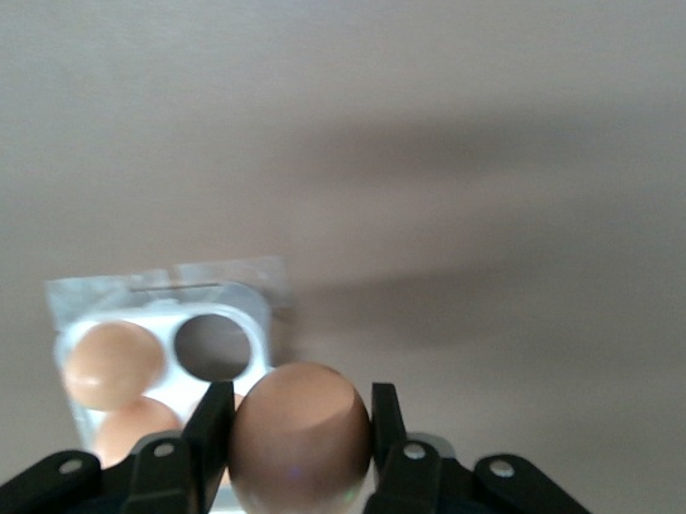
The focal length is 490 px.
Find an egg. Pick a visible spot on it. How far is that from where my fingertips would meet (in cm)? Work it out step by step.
Where the fingertips would meet: at (304, 409), depth ~ 16.4 cm
Egg: at (115, 361), depth ~ 21.8 cm
Ahead = object depth - fingertip depth = 21.8 - 16.4 = 5.4 cm
Right of the fingertips ~ -8.8 cm
Down from the fingertips ~ -0.1 cm
Straight-line distance = sqrt(ahead**2 + right**2 + down**2) = sqrt(5.4**2 + (-8.8)**2 + (-0.1)**2) = 10.3 cm
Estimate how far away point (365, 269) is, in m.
0.262
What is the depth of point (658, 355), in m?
0.278
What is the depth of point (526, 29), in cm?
22.4
